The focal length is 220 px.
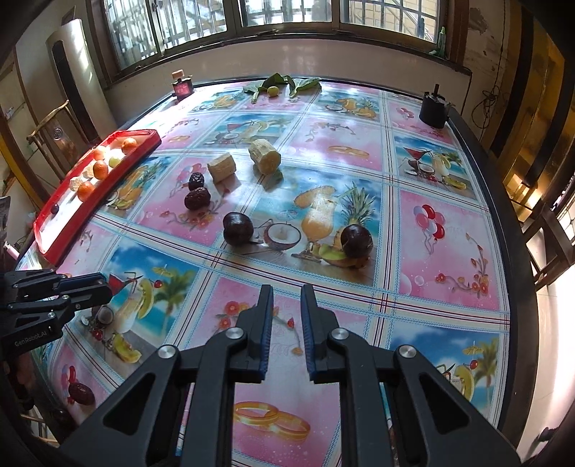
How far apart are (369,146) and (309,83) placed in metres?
0.258

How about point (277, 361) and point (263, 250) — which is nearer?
point (277, 361)

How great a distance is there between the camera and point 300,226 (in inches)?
8.10

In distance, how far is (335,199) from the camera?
0.730 feet

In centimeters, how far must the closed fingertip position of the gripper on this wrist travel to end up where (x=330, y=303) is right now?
4.9

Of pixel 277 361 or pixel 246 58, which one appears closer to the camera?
pixel 277 361

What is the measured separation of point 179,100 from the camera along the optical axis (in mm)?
508

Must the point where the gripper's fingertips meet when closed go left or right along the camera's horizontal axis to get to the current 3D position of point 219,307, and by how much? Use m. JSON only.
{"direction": "left", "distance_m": 0.054}

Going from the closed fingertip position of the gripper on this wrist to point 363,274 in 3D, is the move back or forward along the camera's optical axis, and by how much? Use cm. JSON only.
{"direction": "forward", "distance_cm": 4.3}

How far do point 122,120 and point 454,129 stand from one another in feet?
7.718

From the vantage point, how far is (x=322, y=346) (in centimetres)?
7.3

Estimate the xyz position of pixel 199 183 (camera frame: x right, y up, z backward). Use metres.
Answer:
(-0.098, 0.061, -0.236)

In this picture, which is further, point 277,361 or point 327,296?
point 327,296

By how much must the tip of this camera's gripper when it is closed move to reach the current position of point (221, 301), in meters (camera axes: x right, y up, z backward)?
(-0.052, -0.016, -0.040)

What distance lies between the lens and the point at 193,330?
154 millimetres

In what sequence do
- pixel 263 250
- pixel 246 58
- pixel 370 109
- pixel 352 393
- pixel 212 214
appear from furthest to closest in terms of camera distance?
pixel 246 58, pixel 370 109, pixel 212 214, pixel 263 250, pixel 352 393

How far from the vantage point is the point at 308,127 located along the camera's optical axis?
316 mm

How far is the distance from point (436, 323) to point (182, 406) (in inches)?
7.11

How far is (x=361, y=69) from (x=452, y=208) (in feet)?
3.691

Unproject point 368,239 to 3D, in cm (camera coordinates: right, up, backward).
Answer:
(6.8, -0.2, -17.2)

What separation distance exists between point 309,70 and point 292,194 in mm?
1163

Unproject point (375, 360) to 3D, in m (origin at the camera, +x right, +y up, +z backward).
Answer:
(0.032, -0.043, -0.064)

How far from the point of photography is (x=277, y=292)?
0.560ft

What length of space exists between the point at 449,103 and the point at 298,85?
0.331m

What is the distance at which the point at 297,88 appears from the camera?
0.412 meters

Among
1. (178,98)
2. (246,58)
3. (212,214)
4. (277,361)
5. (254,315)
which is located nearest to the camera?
(254,315)

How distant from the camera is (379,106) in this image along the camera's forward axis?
367 millimetres
